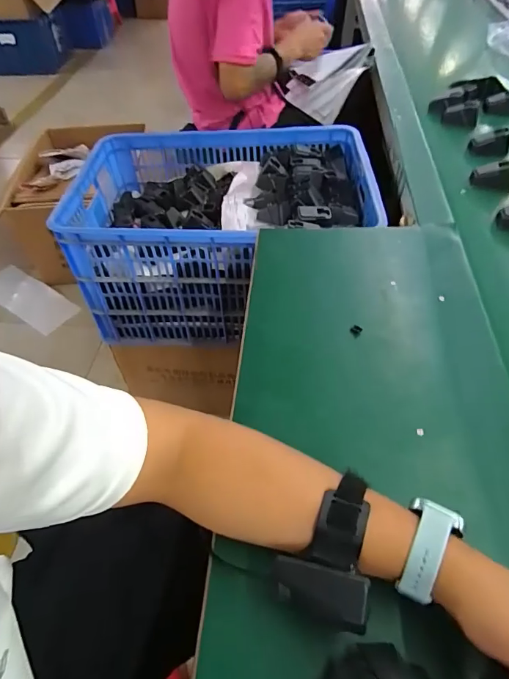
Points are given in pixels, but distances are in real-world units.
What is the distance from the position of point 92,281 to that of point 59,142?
1290 mm

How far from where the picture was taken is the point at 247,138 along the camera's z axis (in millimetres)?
948

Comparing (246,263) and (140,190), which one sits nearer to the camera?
(246,263)

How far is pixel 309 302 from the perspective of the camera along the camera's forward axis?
1.772 feet

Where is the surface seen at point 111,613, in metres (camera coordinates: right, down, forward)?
(-0.142, 0.272, 0.414)

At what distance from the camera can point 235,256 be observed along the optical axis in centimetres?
75.7

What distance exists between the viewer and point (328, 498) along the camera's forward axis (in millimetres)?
320

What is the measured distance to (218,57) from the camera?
999 mm

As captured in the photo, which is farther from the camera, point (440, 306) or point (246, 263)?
point (246, 263)

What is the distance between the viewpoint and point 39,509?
0.836 ft

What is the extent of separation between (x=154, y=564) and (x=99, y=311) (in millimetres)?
554

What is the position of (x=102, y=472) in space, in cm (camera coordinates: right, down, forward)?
(-10.2, 9.0, 28.1)

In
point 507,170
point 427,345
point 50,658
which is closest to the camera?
point 50,658

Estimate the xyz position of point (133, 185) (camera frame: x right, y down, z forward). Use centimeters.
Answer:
(-30.3, -38.6, 104.4)

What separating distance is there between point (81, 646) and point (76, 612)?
1.16 inches

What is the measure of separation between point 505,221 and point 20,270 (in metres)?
1.69

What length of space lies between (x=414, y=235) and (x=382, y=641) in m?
0.51

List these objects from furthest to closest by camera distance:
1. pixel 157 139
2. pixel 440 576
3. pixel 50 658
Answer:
pixel 157 139, pixel 50 658, pixel 440 576

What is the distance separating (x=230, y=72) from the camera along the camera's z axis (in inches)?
39.79

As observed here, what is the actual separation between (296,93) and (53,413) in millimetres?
1245

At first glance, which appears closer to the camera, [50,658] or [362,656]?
[362,656]

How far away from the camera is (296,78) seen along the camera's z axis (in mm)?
1206

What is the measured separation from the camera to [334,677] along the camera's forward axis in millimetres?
293
